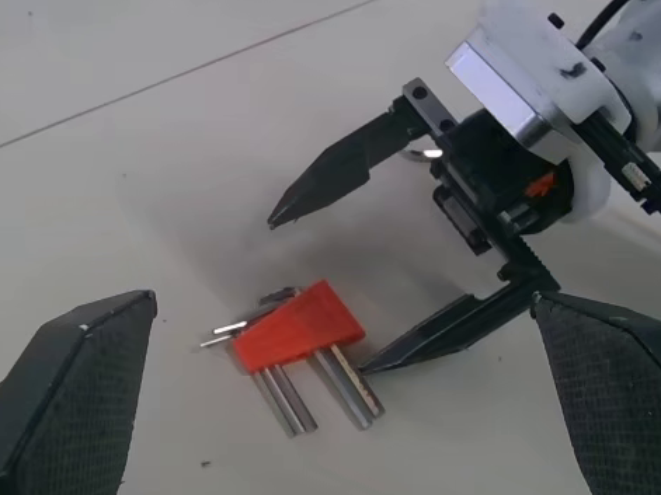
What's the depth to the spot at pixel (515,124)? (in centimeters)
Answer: 17.3 cm
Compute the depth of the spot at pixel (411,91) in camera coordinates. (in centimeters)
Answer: 23.6 cm
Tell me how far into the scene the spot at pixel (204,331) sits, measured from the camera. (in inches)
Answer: 8.9 in
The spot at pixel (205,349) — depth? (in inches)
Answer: 8.7 in
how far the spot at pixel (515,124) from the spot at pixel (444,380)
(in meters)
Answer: 0.107 m
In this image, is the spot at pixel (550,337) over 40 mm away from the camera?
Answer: yes
